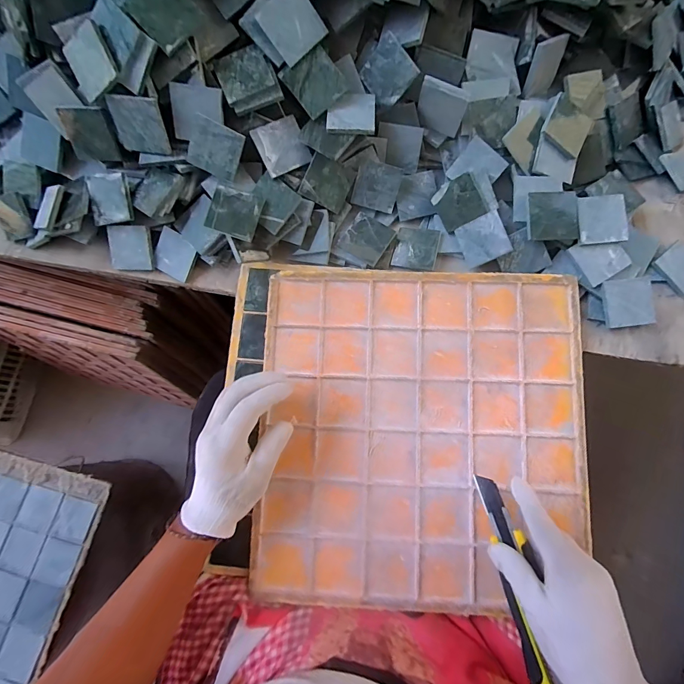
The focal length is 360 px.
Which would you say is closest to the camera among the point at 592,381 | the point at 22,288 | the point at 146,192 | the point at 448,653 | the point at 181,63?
the point at 448,653

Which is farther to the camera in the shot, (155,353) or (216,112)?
(155,353)

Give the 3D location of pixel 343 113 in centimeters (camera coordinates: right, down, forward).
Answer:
(0.4, -23.7, 36.2)

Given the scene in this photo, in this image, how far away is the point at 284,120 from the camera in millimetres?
368

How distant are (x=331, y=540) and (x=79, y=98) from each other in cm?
49.6

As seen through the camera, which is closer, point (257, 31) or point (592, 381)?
point (257, 31)

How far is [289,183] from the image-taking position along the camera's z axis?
0.390 meters

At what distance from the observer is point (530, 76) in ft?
1.155

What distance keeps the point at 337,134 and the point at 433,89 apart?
10.5cm

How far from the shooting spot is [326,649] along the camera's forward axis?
0.308 m

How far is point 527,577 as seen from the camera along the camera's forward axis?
0.279 metres

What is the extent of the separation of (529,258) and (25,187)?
0.560m

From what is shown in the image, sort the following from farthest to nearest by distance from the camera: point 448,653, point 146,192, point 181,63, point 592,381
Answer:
point 592,381, point 146,192, point 181,63, point 448,653

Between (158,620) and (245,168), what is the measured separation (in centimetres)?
42.7

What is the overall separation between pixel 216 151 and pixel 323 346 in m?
0.229

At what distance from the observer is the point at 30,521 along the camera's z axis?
509mm

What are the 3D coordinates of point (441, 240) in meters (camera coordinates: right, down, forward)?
(0.115, -0.117, 0.395)

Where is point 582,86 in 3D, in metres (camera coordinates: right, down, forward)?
(0.259, -0.275, 0.355)

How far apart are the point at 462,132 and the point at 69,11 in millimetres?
390

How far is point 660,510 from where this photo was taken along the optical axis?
2.371ft

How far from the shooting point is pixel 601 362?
0.857 m

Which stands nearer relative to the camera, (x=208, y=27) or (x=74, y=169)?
(x=208, y=27)

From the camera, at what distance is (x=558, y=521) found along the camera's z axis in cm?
33.4
